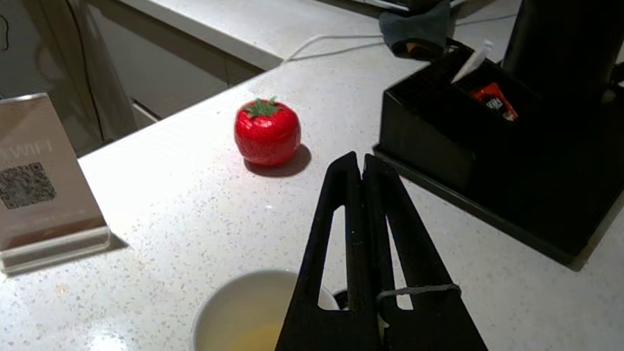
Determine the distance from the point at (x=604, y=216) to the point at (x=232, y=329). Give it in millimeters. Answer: 379 mm
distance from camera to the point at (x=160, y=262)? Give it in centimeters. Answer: 43.2 cm
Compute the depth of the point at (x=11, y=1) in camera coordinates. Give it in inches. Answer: 54.6 in
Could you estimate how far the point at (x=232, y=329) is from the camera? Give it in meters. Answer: 0.298 m
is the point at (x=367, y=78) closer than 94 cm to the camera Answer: yes
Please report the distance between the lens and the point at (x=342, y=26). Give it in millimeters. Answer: 832 mm
